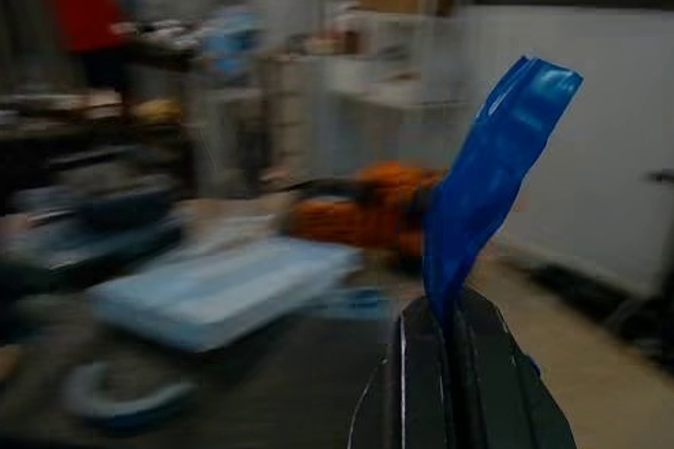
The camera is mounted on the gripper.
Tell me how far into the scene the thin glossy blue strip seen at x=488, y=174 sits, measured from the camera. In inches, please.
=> About 3.4 in
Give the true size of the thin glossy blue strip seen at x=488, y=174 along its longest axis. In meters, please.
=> About 0.042 m
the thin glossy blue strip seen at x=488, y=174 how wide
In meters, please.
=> About 0.012 m
